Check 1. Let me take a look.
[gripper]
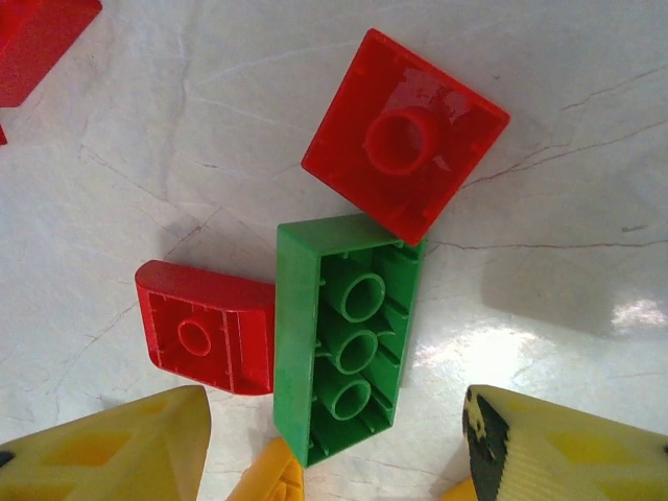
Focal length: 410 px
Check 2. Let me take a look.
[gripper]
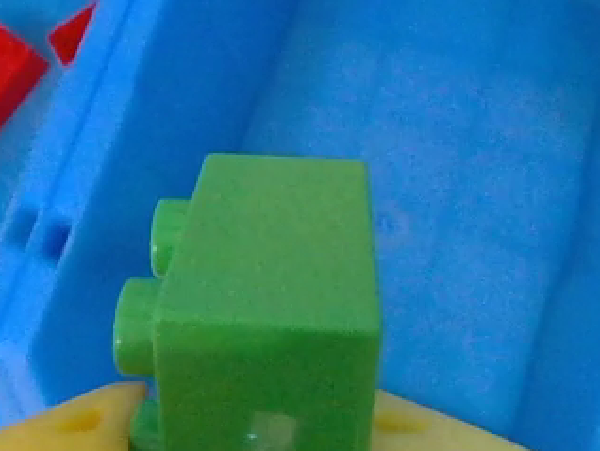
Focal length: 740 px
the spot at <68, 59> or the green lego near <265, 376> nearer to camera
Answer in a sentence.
The green lego near <265, 376> is the nearer one.
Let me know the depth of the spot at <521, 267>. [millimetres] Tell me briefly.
280 mm from the camera.
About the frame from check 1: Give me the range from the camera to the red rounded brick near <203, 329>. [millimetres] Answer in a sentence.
That's 127 mm.
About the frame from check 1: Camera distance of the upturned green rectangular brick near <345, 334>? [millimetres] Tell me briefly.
About 103 mm from the camera.
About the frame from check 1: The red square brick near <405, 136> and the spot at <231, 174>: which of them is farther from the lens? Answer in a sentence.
The spot at <231, 174> sits farther back.
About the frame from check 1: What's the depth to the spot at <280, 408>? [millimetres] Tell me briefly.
Approximately 116 mm.
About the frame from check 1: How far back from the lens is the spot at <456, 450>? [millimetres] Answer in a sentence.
It's about 130 mm away.
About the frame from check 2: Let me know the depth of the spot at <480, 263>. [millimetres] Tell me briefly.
Approximately 283 mm.
